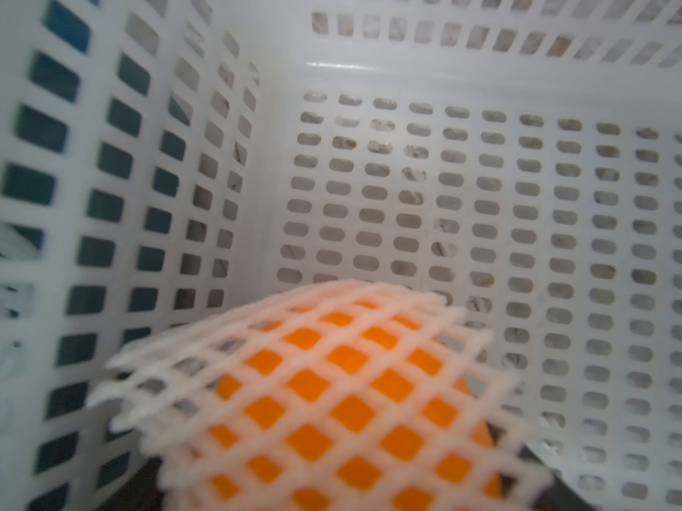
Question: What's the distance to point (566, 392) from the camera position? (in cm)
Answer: Roughly 11.2 cm.

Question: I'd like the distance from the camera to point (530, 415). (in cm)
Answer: Close to 11.2 cm.

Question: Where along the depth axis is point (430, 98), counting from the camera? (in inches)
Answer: Looks like 4.8 in.

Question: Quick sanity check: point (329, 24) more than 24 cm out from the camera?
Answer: no

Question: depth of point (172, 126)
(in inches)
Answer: Looks like 3.1 in.

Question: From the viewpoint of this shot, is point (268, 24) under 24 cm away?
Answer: yes

